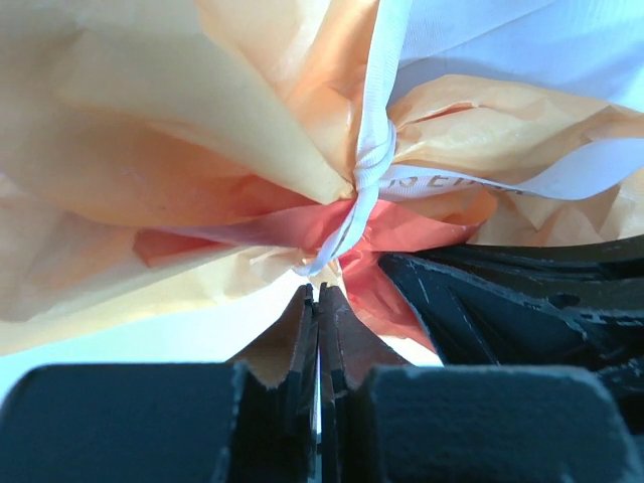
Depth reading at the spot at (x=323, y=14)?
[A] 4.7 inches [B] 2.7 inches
A
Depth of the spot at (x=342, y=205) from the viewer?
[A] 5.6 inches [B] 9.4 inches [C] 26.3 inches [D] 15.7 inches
A
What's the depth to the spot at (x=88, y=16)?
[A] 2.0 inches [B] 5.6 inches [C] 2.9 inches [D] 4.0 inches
C
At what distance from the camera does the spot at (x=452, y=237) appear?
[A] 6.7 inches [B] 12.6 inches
A
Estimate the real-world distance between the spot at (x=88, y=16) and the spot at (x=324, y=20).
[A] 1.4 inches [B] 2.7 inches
B
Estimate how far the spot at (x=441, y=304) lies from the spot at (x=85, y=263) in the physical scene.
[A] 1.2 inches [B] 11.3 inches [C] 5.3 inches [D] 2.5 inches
C
